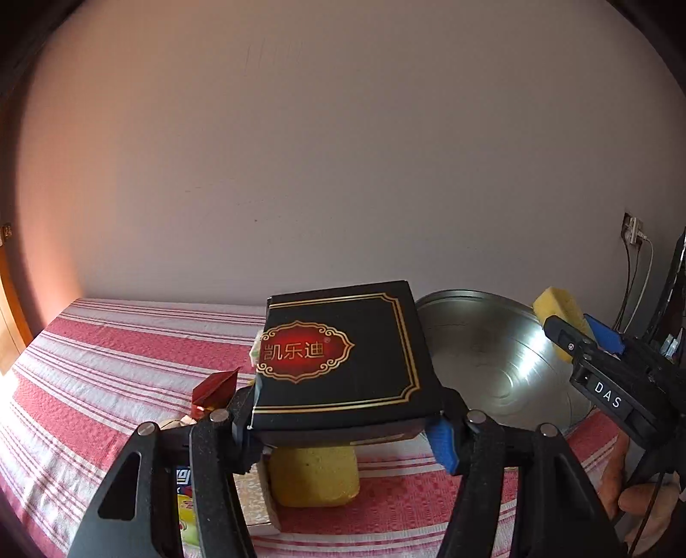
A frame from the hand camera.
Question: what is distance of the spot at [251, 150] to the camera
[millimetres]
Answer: 329 millimetres

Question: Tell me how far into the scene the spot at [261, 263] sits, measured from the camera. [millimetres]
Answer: 413 millimetres

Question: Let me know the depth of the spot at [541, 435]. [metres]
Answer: 0.060 metres

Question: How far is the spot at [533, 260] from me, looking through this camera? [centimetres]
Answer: 42.9 centimetres

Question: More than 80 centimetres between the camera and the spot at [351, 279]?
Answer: No

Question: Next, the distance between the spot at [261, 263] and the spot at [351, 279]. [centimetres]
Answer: 15.0 centimetres

